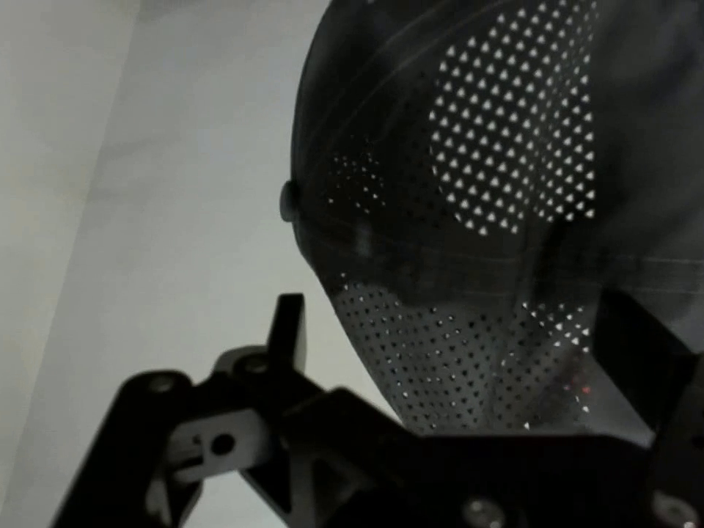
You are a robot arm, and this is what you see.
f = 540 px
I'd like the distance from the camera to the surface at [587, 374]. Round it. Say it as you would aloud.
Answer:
Seventeen centimetres.
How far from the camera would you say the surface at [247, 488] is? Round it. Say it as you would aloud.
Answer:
Seventy-seven centimetres.
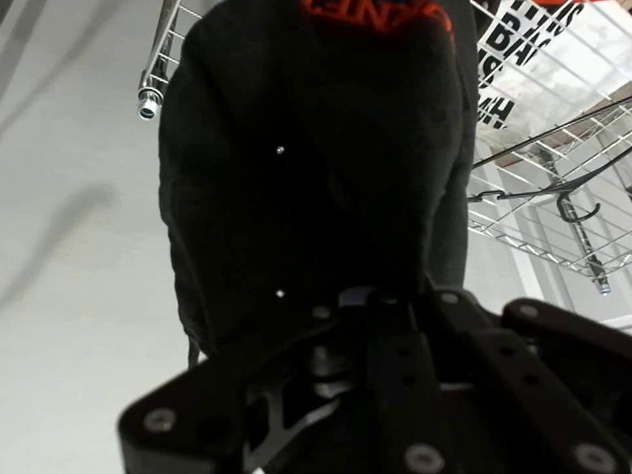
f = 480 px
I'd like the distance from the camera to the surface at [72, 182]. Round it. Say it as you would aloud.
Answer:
Eighty-one centimetres.
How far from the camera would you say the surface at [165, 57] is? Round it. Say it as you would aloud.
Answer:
Fifty-four centimetres.
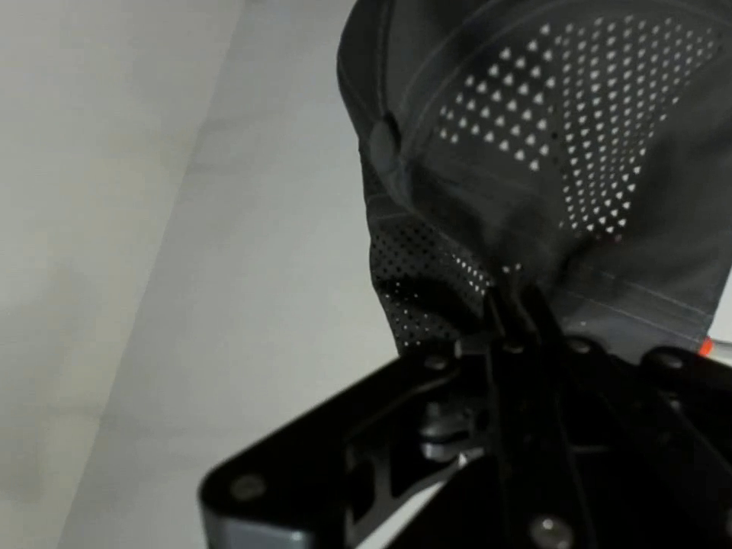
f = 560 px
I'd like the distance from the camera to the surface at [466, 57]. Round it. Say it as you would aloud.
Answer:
Fourteen centimetres.
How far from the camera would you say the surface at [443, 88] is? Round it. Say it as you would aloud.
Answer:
Fourteen centimetres.
